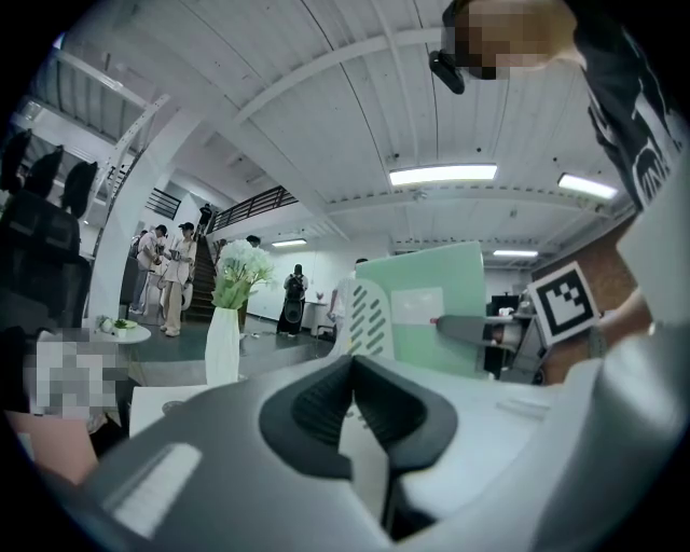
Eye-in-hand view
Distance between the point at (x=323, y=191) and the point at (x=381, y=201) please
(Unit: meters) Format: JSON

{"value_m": 0.97}

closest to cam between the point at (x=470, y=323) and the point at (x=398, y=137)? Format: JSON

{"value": "point at (x=470, y=323)"}

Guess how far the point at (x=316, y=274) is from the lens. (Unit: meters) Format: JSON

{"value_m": 3.93}

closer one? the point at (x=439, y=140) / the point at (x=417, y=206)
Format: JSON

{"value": "point at (x=439, y=140)"}

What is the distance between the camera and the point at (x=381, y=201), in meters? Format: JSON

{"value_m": 2.44}

